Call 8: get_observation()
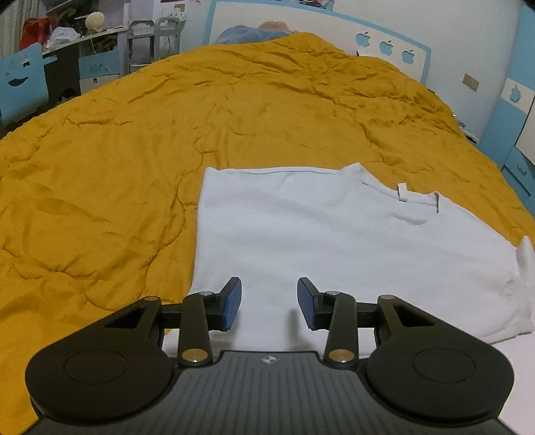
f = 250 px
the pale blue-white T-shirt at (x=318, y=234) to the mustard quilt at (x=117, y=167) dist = 0.281 meters.
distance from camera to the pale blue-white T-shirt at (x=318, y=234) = 0.253 meters.
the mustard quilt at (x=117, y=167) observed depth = 0.298 meters.
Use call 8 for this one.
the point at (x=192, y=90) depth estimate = 0.614 meters.
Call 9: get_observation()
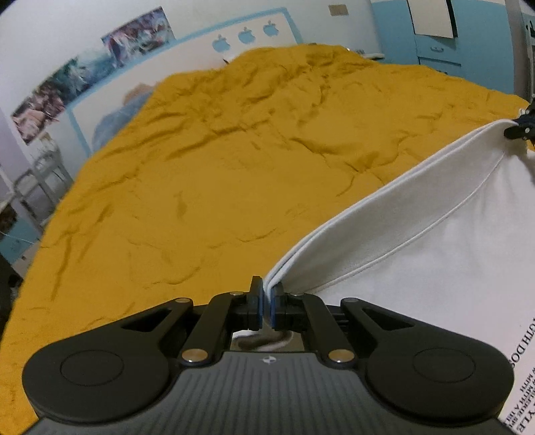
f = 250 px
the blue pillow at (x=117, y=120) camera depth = 0.973 meters.
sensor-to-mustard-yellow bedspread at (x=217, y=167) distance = 0.480 meters.
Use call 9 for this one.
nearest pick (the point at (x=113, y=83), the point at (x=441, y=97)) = The point at (x=441, y=97).
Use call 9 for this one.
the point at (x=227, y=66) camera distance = 1.060 meters.
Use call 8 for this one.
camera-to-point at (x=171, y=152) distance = 0.344 meters.
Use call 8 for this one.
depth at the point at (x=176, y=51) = 1.357 meters.
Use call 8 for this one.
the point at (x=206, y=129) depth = 0.420 meters.
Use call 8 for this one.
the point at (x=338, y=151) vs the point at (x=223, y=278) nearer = The point at (x=223, y=278).
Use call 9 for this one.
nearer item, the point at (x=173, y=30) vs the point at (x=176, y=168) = The point at (x=176, y=168).
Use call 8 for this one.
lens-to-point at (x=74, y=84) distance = 1.327 meters.
